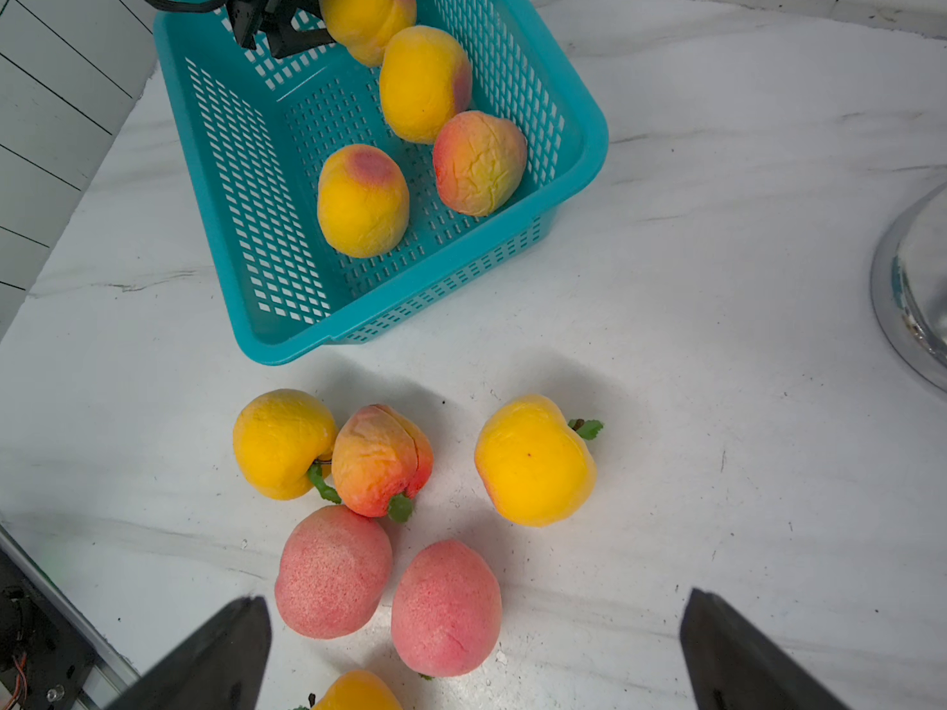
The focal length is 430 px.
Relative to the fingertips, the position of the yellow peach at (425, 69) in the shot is higher.
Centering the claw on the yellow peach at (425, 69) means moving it 2 inches to the left and 5 inches up.
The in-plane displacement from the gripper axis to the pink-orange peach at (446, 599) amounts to 1 inch to the left and 5 inches down.
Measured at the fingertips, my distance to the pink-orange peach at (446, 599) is 7 inches.
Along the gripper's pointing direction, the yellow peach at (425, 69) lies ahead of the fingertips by 13 inches.
